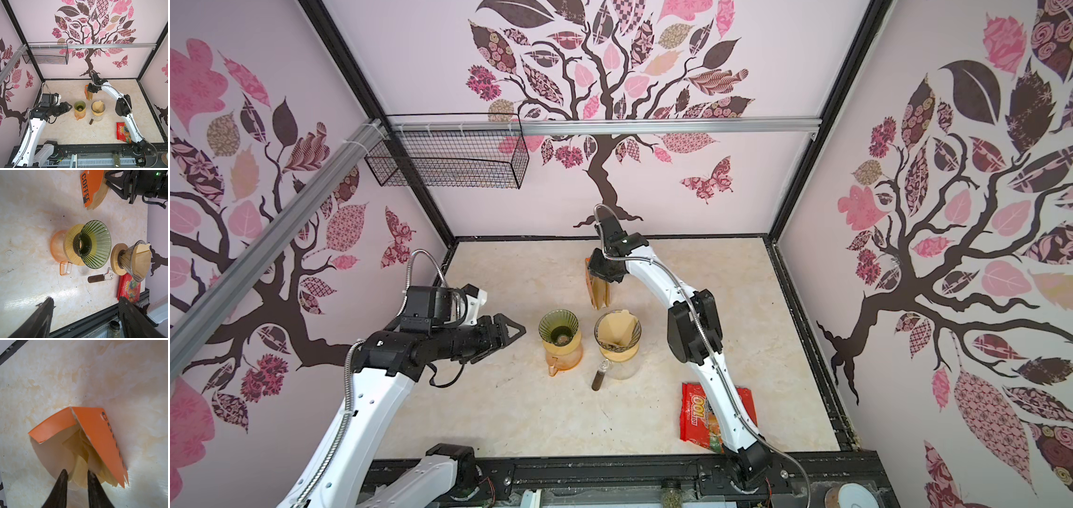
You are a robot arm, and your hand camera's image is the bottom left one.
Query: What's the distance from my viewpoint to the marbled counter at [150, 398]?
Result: about 13.8 cm
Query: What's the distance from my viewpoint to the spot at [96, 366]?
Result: about 16.0 cm
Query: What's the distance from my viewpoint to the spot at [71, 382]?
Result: about 18.6 cm
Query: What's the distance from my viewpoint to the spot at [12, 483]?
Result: about 38.8 cm
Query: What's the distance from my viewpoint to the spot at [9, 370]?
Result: about 27.0 cm
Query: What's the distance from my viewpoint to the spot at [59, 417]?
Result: about 7.3 cm
